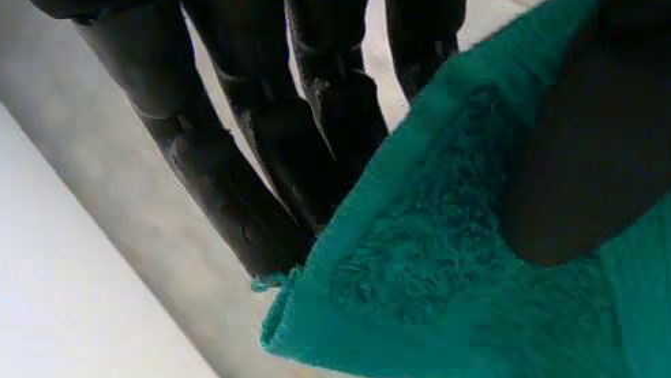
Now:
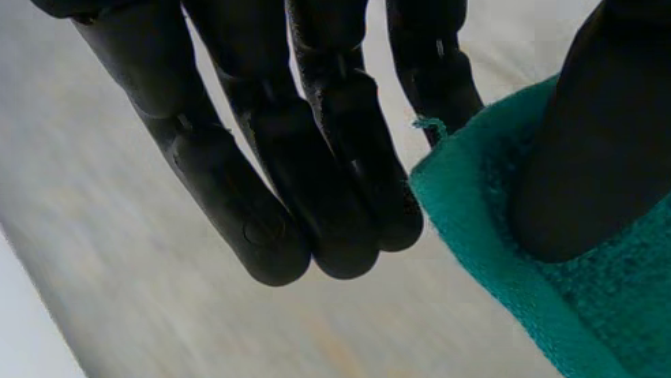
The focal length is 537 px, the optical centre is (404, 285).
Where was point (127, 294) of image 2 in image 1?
[249, 303]
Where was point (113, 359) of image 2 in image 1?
[248, 366]
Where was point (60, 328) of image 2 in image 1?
[193, 340]
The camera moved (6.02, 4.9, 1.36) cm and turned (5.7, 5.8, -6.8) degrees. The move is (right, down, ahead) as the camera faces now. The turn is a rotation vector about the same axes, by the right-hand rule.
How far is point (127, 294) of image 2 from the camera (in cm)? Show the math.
Match in image 1: (249, 303)
Lens distortion: small
Corrected for the turn = (249, 303) rotated by (-5.7, -5.8, 6.8) degrees = (183, 336)
Disparity in x = 183 - 127 = 56 px
Pixels from centre = 183 - 404 = -221 px
Depth = (focal length * move right - pixels from centre * move ahead) / disparity = (537 * 6.02 - (-221) * 1.36) / 56 = (3232.74 - (-300.56)) / 56 = 3533.3 / 56 = 63.1 cm
